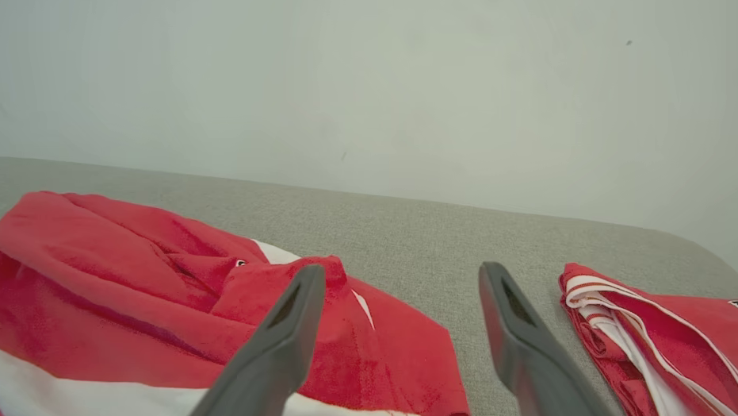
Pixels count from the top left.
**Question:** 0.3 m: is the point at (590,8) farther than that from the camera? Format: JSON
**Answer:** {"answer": true}

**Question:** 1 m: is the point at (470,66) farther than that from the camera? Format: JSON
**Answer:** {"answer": false}

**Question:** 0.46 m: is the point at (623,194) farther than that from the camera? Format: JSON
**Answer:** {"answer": true}

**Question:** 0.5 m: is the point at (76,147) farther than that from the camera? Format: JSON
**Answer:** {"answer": true}

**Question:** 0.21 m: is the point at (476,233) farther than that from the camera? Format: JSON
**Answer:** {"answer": true}

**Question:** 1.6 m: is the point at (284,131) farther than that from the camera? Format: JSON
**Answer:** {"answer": false}

